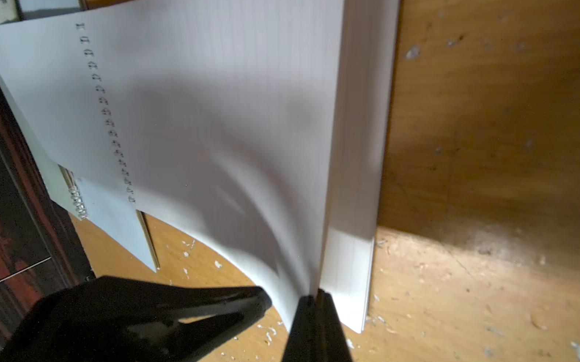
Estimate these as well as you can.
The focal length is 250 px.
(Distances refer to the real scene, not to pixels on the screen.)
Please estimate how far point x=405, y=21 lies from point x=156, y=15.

12.9 cm.

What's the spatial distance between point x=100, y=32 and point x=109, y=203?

18.1 cm.

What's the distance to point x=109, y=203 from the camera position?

28.9 cm.

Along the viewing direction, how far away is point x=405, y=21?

7.4 cm.

